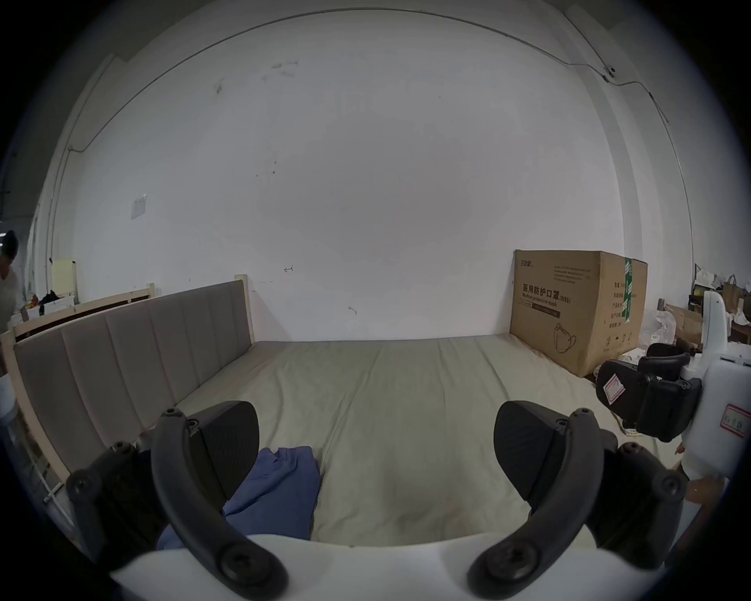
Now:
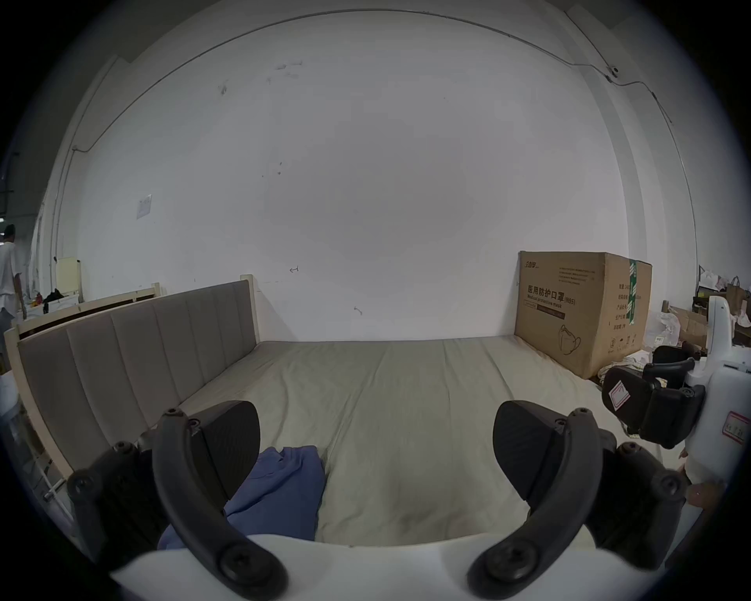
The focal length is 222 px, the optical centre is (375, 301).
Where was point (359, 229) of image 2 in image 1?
[354, 229]
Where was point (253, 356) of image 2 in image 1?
[248, 356]
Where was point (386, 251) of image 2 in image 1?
[380, 251]
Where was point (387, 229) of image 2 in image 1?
[382, 228]
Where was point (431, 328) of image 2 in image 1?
[426, 327]
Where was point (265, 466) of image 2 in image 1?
[261, 467]
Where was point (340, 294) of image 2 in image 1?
[335, 293]
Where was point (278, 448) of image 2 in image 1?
[273, 449]
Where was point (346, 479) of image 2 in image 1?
[341, 479]
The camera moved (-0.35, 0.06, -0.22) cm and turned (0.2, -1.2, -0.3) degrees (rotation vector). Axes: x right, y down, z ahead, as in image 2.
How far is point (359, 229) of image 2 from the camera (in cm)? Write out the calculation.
Same point in image 1: (354, 229)
Lens distortion: small
With the camera's turn undone = (354, 229) rotated by (-0.2, 1.2, 0.3) degrees = (359, 230)
Parallax in y = 230 − 229 = 1 px, too small to triangulate
Depth ≈ 106.8 cm
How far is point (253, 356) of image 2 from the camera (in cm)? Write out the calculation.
Same point in image 1: (248, 356)
Lens distortion: too large to triangulate
Depth ≈ 94.5 cm
